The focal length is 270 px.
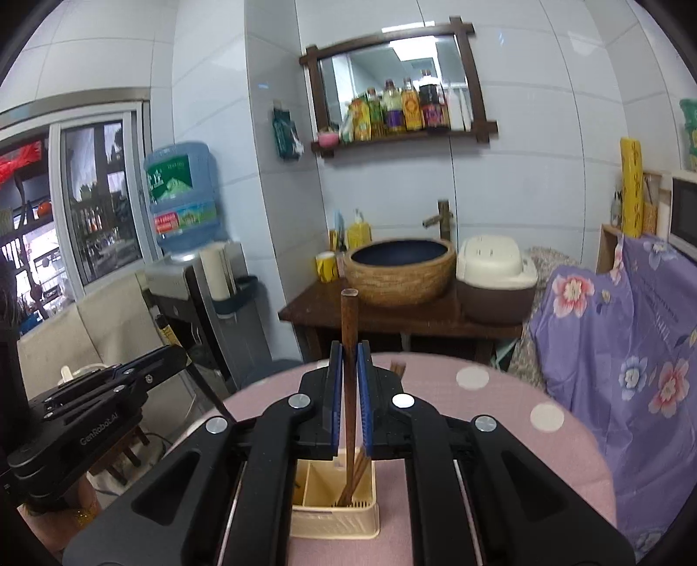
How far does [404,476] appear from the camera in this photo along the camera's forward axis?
318 millimetres

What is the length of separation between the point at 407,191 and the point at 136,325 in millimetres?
1244

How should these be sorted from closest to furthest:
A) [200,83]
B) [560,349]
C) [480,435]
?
[480,435]
[560,349]
[200,83]

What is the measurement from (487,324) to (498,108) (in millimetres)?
823

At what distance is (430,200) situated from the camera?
102.3 cm

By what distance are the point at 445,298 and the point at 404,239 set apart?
0.32 metres

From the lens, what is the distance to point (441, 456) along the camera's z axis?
52 millimetres

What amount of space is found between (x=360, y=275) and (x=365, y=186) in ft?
1.63

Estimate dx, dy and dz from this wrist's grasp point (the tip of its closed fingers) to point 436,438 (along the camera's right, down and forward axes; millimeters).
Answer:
(22, 5, -71)

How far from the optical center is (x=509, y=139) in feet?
2.62

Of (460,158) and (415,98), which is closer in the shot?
(415,98)

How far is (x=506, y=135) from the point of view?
794 millimetres

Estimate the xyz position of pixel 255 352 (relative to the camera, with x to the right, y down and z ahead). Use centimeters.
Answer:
(-39.2, 30.1, 104.7)

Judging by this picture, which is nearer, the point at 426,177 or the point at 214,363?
the point at 214,363

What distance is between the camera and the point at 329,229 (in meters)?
1.24

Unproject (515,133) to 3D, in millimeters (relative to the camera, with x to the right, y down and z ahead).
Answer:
(644, -572, 777)

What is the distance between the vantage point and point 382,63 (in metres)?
0.85

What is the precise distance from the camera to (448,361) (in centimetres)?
55.4

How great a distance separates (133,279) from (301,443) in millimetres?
1130

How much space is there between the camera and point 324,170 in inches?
44.96

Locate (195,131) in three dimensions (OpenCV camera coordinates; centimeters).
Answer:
(-63.1, -61.5, 84.0)

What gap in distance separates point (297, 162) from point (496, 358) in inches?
40.13

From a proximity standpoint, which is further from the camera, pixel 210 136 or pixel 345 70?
pixel 345 70

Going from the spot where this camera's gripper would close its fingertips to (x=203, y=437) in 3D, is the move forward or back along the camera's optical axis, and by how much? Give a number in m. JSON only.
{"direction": "back", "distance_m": 0.074}

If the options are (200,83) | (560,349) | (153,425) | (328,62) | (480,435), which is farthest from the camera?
(328,62)

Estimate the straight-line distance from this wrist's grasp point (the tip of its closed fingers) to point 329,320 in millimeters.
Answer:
725

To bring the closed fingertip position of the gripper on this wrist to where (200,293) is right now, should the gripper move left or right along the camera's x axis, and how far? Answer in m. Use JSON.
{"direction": "left", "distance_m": 0.488}
